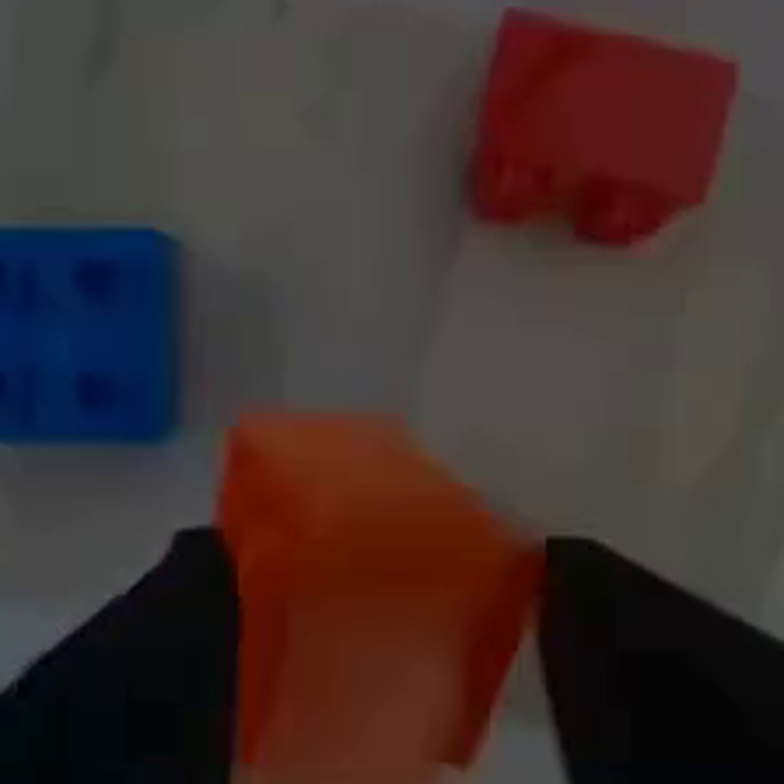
Query: Considering only the vertical axis of the image, is the red block at (600, 103) down or up from the orange block at (390, 579)?
Result: up
Query: Which way must the blue block at (64, 292) move to reach the orange block at (390, 579), left or right?
Result: right
Query: Hey, how would you shift the red block at (600, 103) so it ends up where the blue block at (64, 292) is? Use the camera's left/right, up/down and forward/back. Give it in inches.
Result: 2.8 in left / 0.9 in down / 0.7 in forward
Query: What depth direction, closer to the camera or farther from it, takes the blue block at (64, 292) to the orange block at (390, 579)?
Result: closer
Query: Assess: is the red block at (600, 103) too wide for a finger spread of 0.6 in? (yes/no)
Result: yes
